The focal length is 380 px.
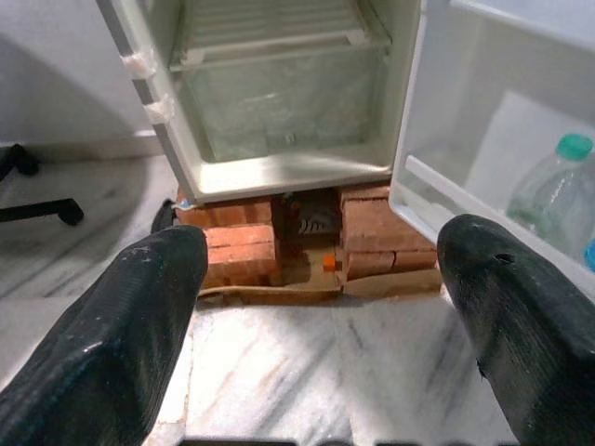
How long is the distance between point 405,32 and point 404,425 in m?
0.682

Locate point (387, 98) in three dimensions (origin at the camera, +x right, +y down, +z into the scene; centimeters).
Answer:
(16.5, -23.9, 70.8)

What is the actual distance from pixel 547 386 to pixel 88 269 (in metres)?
1.085

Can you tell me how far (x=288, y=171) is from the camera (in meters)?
0.789

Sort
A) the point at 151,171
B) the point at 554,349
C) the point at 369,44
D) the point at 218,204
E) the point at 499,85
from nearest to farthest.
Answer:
the point at 554,349
the point at 499,85
the point at 369,44
the point at 218,204
the point at 151,171

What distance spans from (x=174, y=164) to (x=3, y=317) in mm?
628

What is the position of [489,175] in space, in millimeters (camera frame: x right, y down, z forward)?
(265, -69, 522)

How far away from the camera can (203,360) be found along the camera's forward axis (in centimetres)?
79.5

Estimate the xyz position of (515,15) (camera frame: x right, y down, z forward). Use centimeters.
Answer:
(19.3, -18.8, 33.4)

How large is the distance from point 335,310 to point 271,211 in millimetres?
264

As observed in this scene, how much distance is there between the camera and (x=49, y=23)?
2.903ft

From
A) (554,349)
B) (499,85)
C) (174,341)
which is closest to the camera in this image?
(554,349)

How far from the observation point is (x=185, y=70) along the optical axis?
24.63 inches

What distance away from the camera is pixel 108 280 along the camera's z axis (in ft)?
0.219

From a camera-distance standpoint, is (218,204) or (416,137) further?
(218,204)

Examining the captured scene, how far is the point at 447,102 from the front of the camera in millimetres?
478

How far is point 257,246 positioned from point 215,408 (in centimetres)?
33.0

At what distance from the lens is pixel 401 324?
32.01 inches

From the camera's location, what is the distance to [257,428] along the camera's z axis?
71.2cm

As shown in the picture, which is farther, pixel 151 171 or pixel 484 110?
pixel 151 171

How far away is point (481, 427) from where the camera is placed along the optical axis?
690mm

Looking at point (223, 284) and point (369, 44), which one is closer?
point (369, 44)

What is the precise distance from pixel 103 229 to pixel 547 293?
114.9 centimetres
